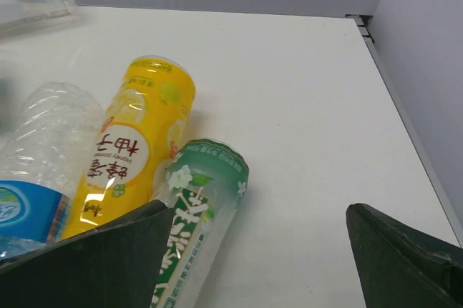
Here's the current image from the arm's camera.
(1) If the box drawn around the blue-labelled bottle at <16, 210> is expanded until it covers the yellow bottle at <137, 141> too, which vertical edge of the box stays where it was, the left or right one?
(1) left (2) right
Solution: 1
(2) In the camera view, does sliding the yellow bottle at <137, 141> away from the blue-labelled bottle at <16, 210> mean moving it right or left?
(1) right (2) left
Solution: 1
